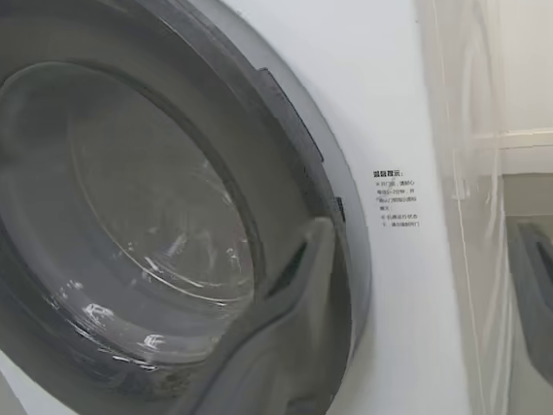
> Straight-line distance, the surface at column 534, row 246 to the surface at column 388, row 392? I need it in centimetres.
~36.0 cm
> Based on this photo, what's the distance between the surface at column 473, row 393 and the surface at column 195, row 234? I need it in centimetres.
~29.0 cm
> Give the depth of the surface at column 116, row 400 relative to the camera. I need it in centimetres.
~54.8 cm
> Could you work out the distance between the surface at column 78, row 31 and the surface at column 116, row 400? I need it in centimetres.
~36.7 cm
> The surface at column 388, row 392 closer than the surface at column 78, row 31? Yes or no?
no
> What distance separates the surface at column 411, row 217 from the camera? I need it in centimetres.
~32.8 cm
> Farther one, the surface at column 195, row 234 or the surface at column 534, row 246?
the surface at column 195, row 234
